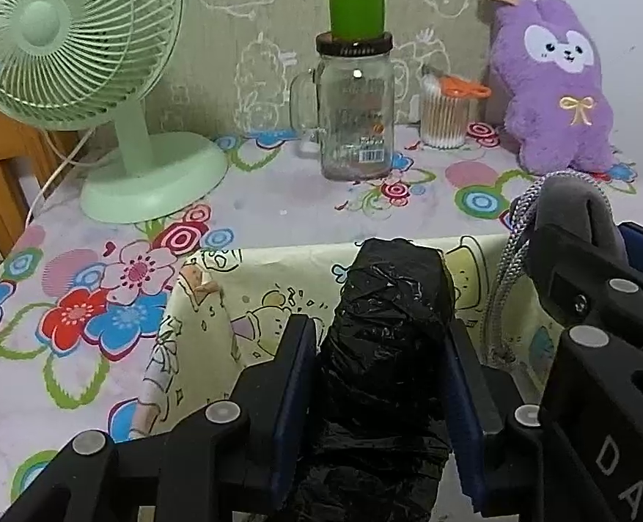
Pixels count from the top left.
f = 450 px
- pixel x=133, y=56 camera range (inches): 11.8
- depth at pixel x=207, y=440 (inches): 2.7
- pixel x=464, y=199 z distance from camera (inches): 15.8
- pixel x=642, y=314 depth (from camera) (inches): 2.7
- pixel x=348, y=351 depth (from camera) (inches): 4.0
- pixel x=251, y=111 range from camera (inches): 21.2
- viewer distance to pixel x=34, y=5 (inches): 9.3
